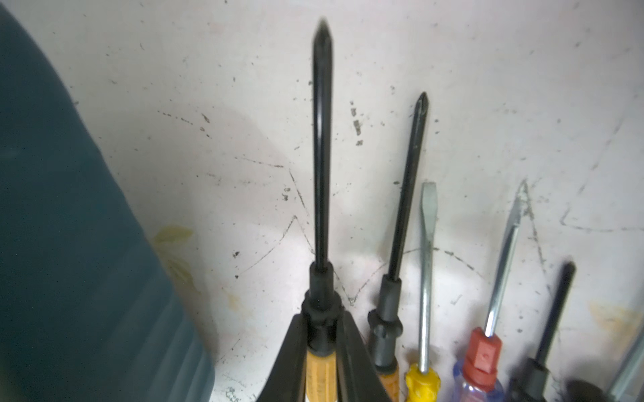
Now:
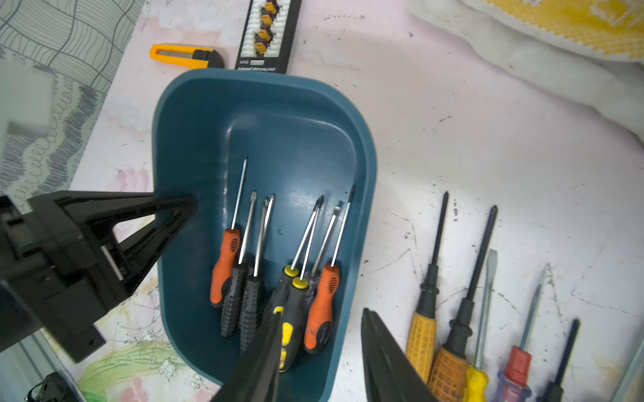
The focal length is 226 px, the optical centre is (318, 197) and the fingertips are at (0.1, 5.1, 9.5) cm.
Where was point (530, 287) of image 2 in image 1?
[495, 228]
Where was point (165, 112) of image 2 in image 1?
out of view
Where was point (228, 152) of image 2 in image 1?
out of view
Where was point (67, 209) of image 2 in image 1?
out of view
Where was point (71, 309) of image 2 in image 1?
out of view
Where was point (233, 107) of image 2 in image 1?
out of view
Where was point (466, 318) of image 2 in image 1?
[390, 311]
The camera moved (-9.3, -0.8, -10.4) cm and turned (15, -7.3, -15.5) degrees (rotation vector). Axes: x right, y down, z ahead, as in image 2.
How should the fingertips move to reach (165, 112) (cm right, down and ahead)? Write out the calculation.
Match in image 1: out of view, so can't triangulate
Estimated depth ~ 16.7 cm
Right of the camera ~ -11.4 cm
Down from the camera ~ -5.9 cm
Offset = (right, down, depth) - fingertips = (-11.4, -5.9, 16.7) - (0.1, 5.1, 9.5) = (-11.5, -11.0, 7.2) cm
Between the fingers? no
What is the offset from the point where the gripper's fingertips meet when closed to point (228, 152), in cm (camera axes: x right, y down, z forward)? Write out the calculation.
Match in image 1: out of view, so can't triangulate
Estimated depth ~ 22.4 cm
Right of the camera ~ -8.9 cm
Down from the camera ~ -4.1 cm
Offset = (right, down, depth) - fingertips = (-8.9, -4.1, 22.4) - (0.1, 5.1, 9.5) = (-9.0, -9.2, 12.9) cm
Between the fingers? no
